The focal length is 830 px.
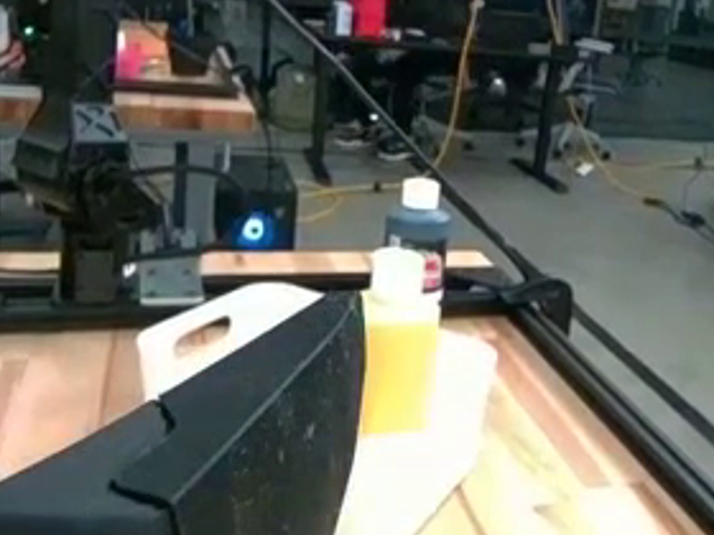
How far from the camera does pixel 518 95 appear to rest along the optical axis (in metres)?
5.013

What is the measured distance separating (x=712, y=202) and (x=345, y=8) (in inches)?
94.52

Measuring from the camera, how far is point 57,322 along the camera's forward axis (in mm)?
724

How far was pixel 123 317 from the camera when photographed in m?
0.735

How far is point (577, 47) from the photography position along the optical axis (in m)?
4.749

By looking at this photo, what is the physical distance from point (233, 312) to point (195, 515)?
0.549 meters

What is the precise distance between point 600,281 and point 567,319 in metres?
2.815

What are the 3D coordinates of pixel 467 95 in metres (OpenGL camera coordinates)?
(0.671, 1.038, -4.940)

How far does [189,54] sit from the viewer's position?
7.199ft

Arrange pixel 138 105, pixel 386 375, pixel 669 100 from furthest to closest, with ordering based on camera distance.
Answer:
pixel 669 100
pixel 138 105
pixel 386 375

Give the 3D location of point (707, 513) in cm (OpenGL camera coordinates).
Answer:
(22.0, -15.7, -50.6)

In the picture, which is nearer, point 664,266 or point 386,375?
point 386,375

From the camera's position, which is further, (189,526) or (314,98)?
(314,98)

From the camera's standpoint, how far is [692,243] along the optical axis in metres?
4.080

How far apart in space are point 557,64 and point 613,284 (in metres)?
1.788

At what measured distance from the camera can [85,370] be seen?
2.195 ft

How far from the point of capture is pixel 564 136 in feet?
17.766

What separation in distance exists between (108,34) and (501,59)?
4.421 m

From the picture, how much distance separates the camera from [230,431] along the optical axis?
0.073 meters

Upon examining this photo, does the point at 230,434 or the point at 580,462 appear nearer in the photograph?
the point at 230,434

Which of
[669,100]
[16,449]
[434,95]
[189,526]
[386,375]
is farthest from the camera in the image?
[669,100]

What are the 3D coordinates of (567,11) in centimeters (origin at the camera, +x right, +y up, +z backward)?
(131.6, 161.3, -500.2)

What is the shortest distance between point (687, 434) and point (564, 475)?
2.085m
